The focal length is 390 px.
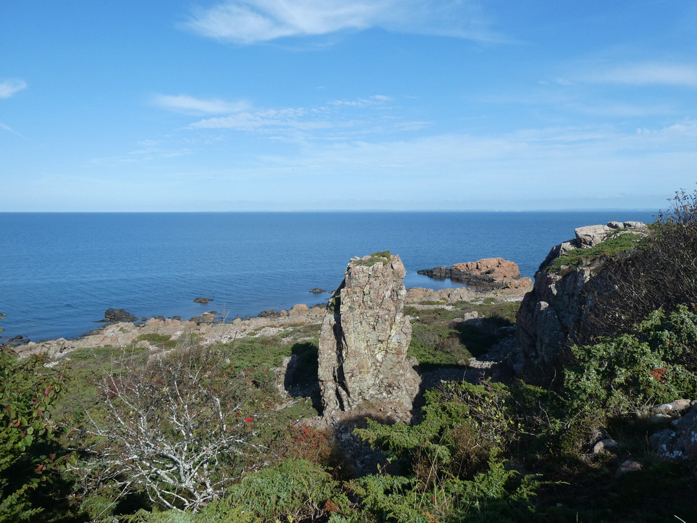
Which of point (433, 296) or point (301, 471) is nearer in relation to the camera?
point (301, 471)

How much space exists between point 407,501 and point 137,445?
5769mm

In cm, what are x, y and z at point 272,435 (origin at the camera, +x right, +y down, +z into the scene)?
(-261, 598, 1337)

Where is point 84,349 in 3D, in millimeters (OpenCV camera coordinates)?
(-22272, 7487, 33006)

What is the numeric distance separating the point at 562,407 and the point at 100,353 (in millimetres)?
34169

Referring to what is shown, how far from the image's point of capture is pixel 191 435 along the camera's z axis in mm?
8189

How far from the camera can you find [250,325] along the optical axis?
42.1m

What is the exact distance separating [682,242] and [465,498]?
497 inches

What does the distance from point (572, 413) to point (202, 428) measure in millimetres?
8488

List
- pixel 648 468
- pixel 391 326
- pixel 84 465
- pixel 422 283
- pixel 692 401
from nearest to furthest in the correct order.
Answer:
pixel 648 468, pixel 692 401, pixel 84 465, pixel 391 326, pixel 422 283

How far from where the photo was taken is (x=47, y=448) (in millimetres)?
10473

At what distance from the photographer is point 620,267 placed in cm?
1676

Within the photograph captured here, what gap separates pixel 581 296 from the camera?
17.3 m

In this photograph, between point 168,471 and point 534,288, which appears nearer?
point 168,471

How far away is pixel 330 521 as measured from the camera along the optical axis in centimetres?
704

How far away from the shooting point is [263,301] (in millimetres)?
61077

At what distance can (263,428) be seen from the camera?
13.7 metres

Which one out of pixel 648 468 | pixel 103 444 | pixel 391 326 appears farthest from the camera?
pixel 391 326

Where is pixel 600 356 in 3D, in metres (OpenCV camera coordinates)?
(6.04, 2.30, 9.39)

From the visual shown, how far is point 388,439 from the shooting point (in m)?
9.75

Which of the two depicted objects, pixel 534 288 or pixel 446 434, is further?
pixel 534 288

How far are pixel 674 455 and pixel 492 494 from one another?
3.22 metres

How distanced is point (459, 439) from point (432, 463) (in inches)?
71.8
